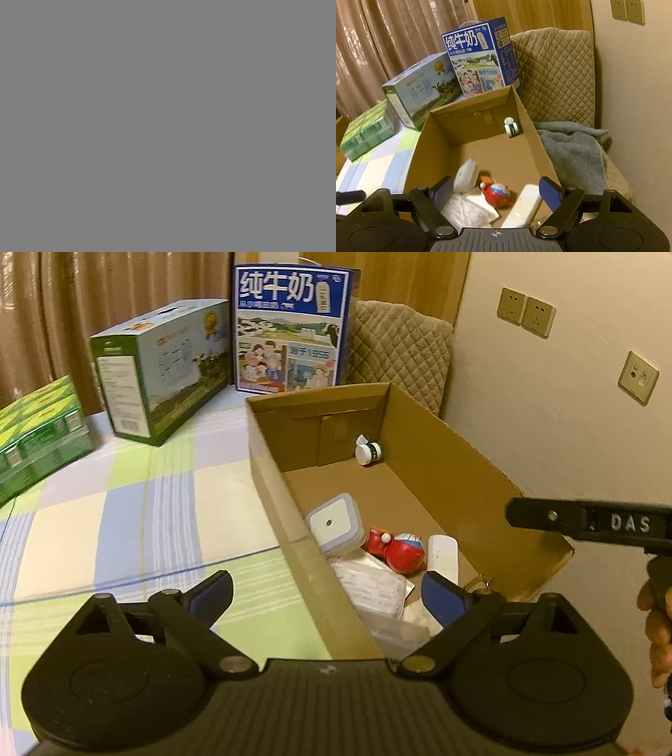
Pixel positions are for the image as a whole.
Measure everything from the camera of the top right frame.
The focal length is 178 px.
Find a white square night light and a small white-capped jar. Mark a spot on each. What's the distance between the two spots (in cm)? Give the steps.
White square night light: pixel (466, 178), depth: about 33.0 cm
Small white-capped jar: pixel (512, 127), depth: about 44.7 cm
Gap across the image: about 14.1 cm
Depth gap = 44.7 - 33.0 = 11.7 cm
Distance = sqrt(gap across the image^2 + depth gap^2) = sqrt(14.1^2 + 11.7^2) = 18.3 cm
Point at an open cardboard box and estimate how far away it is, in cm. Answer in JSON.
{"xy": [420, 153], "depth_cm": 32.4}
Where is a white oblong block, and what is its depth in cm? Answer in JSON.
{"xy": [522, 207], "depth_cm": 29.1}
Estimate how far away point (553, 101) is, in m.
0.727
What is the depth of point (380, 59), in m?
1.236
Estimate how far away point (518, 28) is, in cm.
59.2
